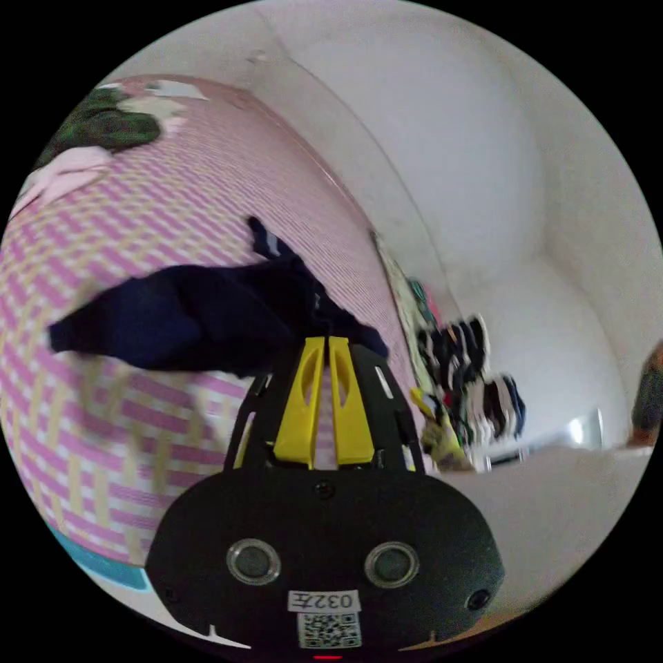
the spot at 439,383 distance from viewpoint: 1270 mm
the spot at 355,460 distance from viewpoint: 61 mm
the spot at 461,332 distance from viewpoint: 1117 mm
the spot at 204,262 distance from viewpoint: 218 mm
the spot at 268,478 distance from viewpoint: 47 mm
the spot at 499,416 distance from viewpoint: 744 mm
